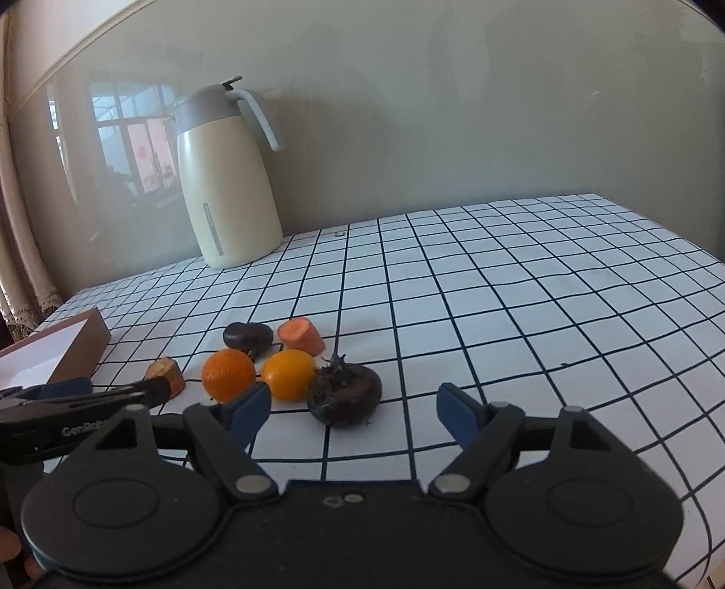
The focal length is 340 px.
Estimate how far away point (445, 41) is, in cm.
39.8
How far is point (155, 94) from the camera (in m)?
0.434
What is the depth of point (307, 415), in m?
0.202
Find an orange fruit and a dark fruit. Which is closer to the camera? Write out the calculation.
Orange fruit: at (227, 371), depth: about 21.0 cm
Dark fruit: at (345, 393), depth: about 18.2 cm
Depths: 18.2 < 21.0
Answer: dark fruit
